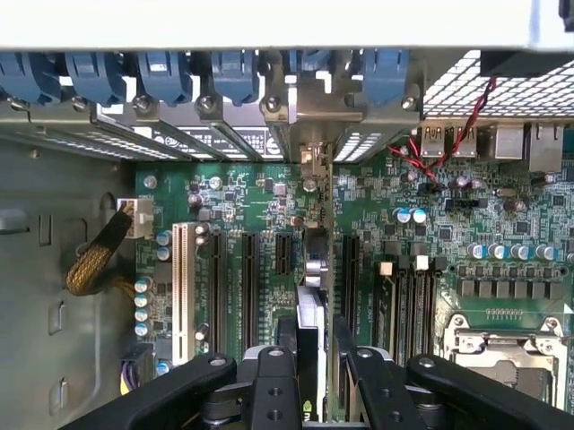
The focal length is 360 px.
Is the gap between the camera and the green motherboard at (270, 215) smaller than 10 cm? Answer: No.
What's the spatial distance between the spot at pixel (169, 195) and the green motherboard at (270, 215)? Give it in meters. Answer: 0.064 m.
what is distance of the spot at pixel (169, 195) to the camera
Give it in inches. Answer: 8.7 in.
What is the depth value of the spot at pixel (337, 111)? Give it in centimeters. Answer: 10.8 cm.
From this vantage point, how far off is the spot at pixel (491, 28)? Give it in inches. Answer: 2.5 in.
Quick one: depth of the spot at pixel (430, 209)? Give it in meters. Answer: 0.213 m.
